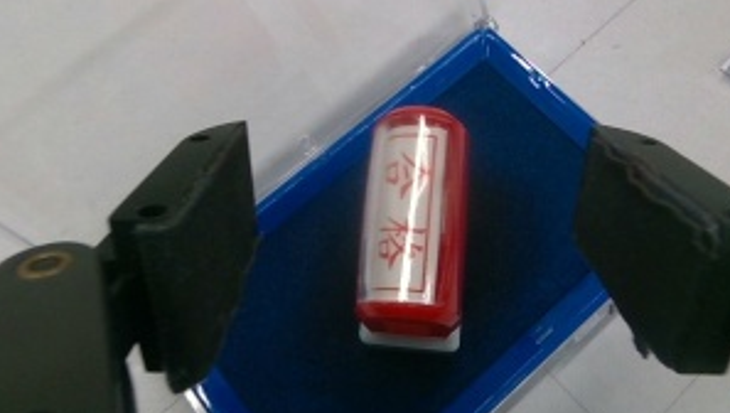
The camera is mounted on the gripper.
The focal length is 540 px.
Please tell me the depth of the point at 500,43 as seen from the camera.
16.0 cm.
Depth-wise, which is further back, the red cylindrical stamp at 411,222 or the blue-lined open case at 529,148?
The blue-lined open case.
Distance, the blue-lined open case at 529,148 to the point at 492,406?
7.1 cm.
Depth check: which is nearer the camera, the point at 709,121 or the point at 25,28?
The point at 709,121.
